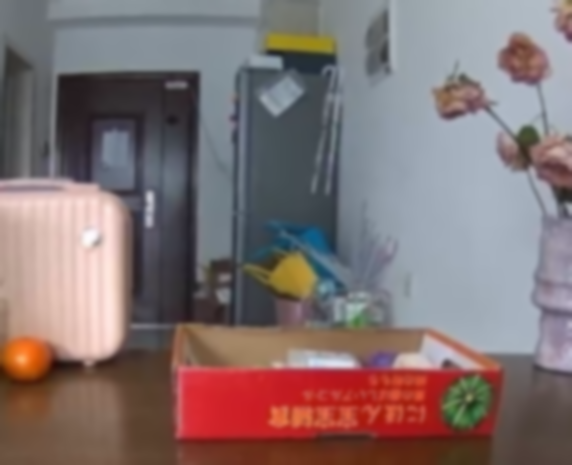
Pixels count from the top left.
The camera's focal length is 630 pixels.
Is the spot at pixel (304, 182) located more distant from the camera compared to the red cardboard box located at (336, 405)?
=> yes
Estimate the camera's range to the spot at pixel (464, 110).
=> 2.6 ft
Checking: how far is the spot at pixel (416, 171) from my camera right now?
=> 7.6 ft
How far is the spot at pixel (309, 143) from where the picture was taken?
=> 11.5 ft
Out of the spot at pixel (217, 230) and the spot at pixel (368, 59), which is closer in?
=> the spot at pixel (368, 59)
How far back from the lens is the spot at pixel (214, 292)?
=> 14.9 ft
